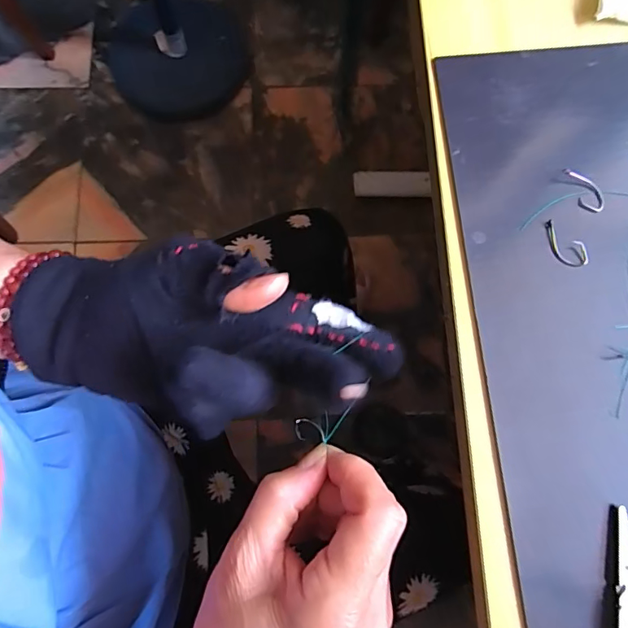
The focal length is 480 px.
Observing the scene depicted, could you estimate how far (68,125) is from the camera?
114.2 centimetres

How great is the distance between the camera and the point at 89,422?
358 mm

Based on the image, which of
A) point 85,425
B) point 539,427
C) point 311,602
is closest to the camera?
point 311,602

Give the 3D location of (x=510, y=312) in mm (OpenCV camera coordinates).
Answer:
(88, -1, 214)

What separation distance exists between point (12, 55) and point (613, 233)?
4.757ft

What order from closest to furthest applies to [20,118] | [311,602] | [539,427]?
[311,602]
[539,427]
[20,118]

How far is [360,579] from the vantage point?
0.181 m

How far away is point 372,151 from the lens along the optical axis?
3.748ft

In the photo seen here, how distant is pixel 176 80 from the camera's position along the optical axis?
3.829ft

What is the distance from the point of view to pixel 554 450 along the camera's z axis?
7.87 inches

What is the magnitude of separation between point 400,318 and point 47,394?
2.532 ft

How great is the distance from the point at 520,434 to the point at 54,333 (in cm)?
23.2

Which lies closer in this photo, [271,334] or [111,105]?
[271,334]

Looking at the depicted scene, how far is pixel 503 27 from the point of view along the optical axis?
246mm

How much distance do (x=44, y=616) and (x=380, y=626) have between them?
0.639 feet

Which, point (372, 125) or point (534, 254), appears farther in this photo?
point (372, 125)

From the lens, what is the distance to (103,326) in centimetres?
23.4

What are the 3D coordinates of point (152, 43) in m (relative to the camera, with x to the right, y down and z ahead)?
(-0.388, -0.650, 1.145)

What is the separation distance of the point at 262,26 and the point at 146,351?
4.101 feet

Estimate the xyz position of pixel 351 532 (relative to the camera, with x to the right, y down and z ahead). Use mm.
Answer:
(15, 86, 187)

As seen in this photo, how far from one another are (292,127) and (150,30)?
424mm

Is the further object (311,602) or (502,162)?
(502,162)

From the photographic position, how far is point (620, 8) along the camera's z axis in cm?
23.9
